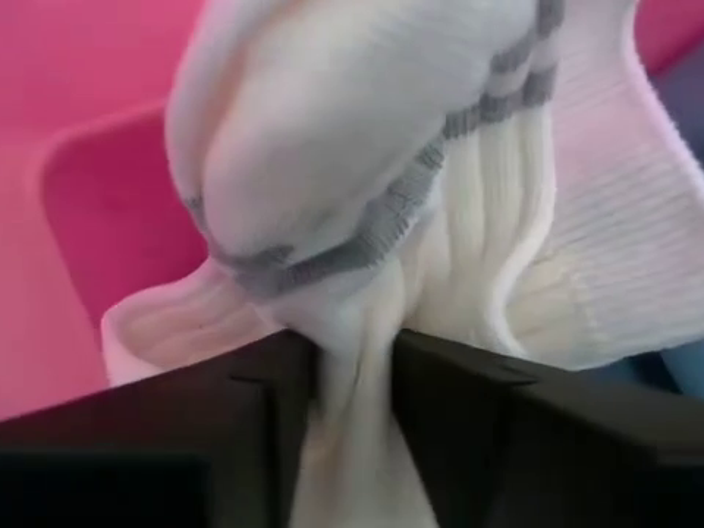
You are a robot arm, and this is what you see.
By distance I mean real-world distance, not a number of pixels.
The straight-line distance between pixel column 685, row 352 and pixel column 242, row 206 is 10.7 cm.
The depth at pixel column 558, row 187 is 11.2 cm.
When pixel column 47, row 449 and pixel column 685, row 352 are compared by distance to the camera, the closer is pixel column 47, row 449.
The camera sees pixel column 242, row 206 at a depth of 9.8 cm.
A string stretched from pixel column 407, row 163 to the white ribbed sock at column 423, row 192 would measure 0.7 cm.
The range from the camera to the white ribbed sock at column 423, row 192 is 10.3 cm.
